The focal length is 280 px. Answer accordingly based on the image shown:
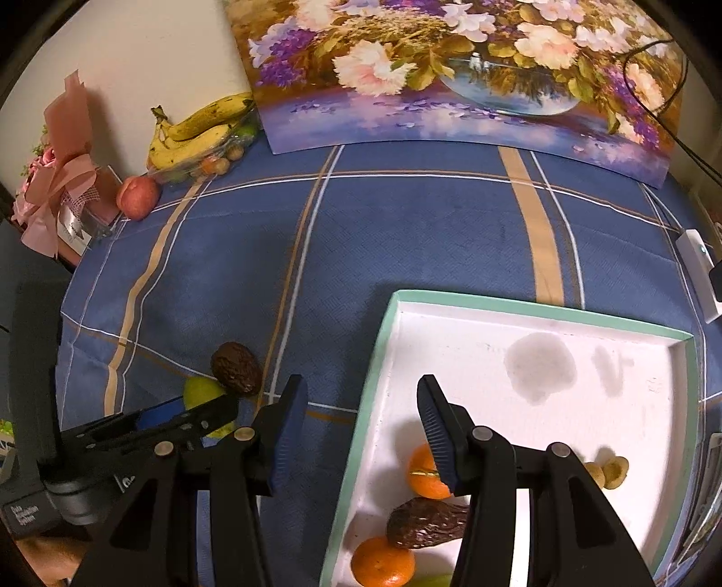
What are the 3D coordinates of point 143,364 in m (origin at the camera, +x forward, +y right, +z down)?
(0.226, -0.232, 0.058)

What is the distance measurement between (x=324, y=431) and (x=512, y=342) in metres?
0.14

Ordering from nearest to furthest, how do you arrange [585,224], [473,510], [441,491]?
[473,510], [441,491], [585,224]

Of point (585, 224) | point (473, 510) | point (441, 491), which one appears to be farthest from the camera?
point (585, 224)

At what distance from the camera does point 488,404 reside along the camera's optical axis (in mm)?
158

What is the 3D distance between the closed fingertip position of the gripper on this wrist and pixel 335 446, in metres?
0.07

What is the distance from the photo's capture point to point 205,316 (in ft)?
0.76

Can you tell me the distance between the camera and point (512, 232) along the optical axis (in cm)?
20.1

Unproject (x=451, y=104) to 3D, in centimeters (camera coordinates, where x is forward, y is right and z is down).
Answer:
(23.1, 10.1, -22.7)

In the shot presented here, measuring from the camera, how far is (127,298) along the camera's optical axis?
10.79 inches

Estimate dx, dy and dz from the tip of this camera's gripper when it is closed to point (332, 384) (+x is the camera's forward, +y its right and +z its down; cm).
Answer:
(5.7, -2.0, 1.6)

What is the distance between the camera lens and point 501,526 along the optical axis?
38mm

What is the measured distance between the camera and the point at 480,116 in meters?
0.23

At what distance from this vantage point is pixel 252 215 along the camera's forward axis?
0.27 metres

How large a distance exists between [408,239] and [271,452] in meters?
0.19

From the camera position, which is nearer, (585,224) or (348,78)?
(585,224)

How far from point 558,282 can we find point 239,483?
232 millimetres

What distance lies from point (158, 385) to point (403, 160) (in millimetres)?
344

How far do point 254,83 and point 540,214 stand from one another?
35.2 centimetres

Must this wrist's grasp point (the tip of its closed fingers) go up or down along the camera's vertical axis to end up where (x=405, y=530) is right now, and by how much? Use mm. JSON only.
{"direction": "down", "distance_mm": 81}

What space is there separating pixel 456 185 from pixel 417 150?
7.6 centimetres

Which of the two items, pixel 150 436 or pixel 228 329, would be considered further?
pixel 228 329

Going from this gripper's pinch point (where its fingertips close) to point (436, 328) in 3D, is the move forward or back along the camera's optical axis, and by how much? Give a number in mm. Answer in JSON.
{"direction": "forward", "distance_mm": 56}

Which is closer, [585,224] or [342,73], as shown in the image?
[585,224]

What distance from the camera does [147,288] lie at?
0.27m

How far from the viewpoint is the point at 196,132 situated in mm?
297

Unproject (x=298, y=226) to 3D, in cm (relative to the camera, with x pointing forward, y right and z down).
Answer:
(24.8, -5.7, -7.8)
